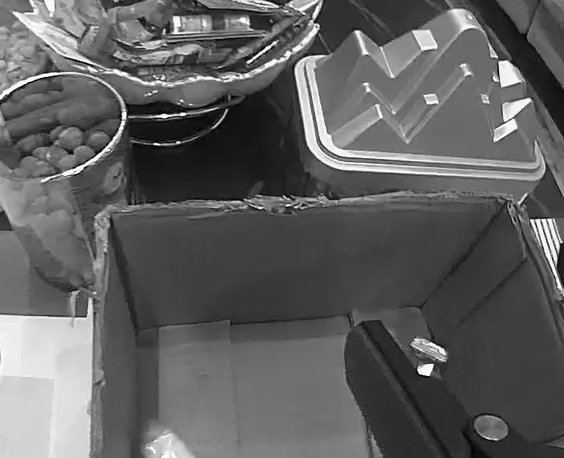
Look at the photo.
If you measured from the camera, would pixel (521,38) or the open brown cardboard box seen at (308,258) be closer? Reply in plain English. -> The open brown cardboard box seen at (308,258), by the look of it.
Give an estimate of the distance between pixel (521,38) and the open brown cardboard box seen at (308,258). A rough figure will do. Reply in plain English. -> About 53 in, straight-line.
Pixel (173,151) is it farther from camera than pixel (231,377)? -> Yes
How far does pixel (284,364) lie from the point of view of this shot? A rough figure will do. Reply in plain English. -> Maybe 14 in.
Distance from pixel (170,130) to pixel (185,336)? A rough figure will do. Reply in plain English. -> approx 8 in
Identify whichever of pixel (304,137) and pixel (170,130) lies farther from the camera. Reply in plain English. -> The farther one is pixel (170,130).
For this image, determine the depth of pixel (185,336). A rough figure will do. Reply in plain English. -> Close to 13 in.
